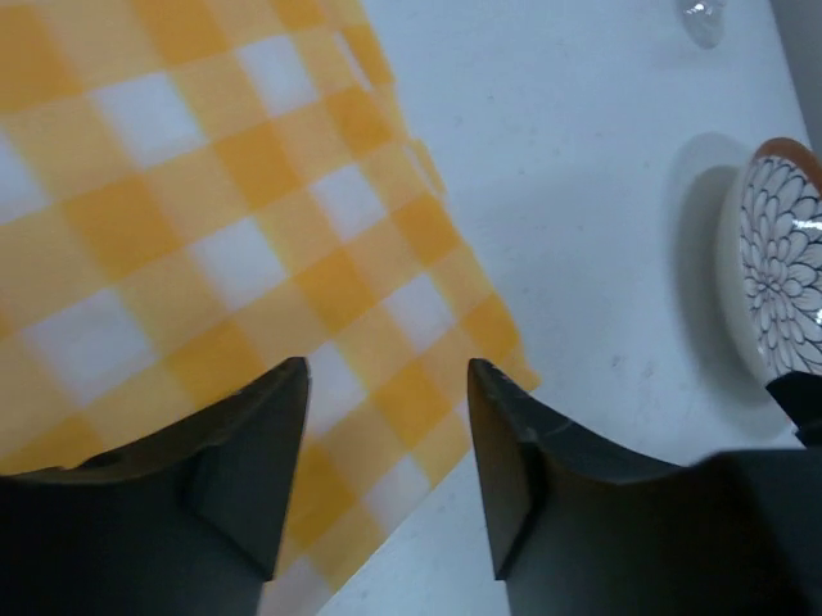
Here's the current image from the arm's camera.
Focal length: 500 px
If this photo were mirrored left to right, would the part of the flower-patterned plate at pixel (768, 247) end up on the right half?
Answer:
No
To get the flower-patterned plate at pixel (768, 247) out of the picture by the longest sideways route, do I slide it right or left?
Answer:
Left
